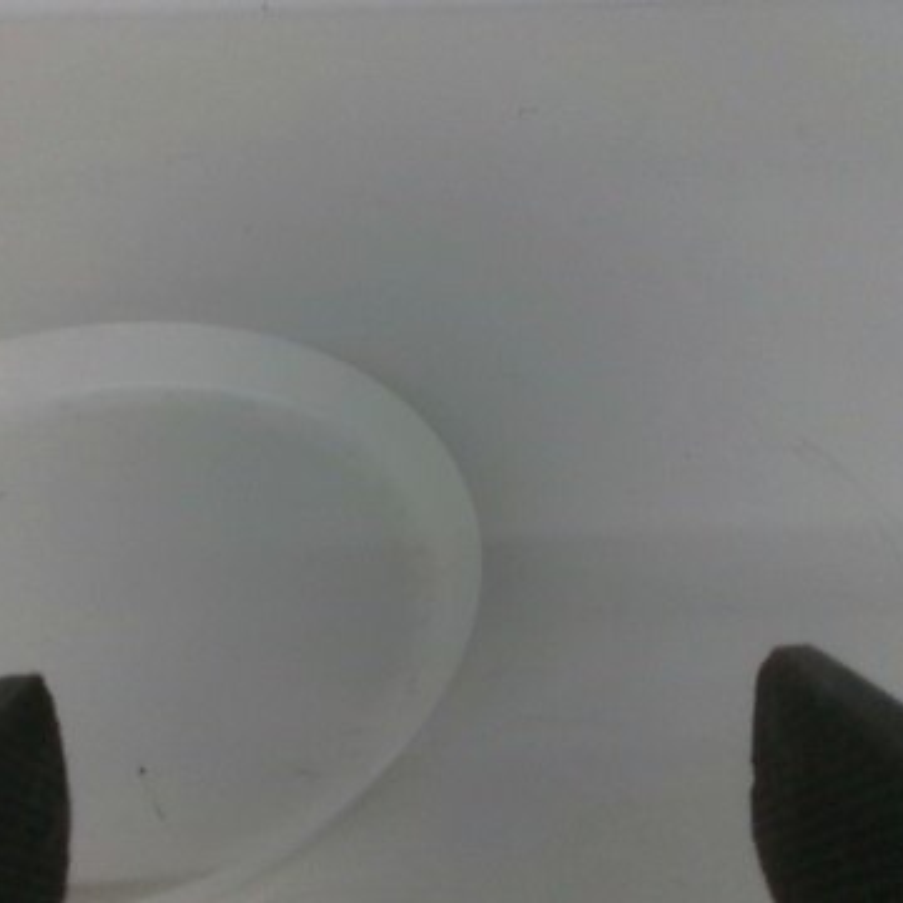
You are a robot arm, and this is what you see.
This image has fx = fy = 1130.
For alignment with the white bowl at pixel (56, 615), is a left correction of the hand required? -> yep
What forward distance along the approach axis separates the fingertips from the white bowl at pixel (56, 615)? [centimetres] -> Something like 14.6 cm.
